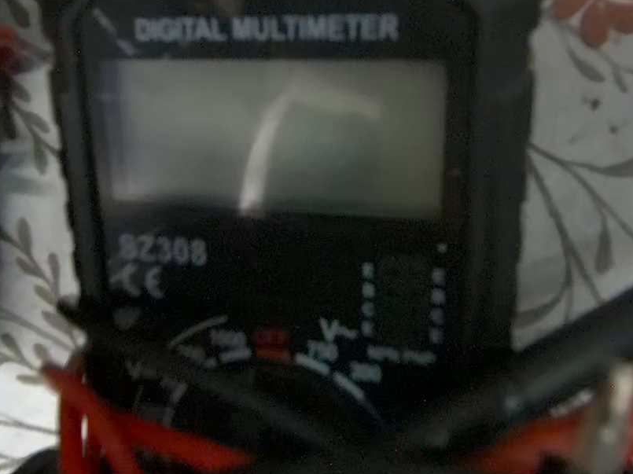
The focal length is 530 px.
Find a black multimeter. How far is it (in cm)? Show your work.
Location: (292, 71)
Edges: (66, 177), (523, 169)
Span in the image = √((523 - 66)² + (177 - 169)²) = 457 px
True span ≈ 6.5 cm
Depth = focal length × true span / span in the image = 530 × 6.5 / 457 = 7.5 cm
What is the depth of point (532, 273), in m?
0.105
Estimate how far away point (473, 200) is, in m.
0.071
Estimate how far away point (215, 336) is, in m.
0.079
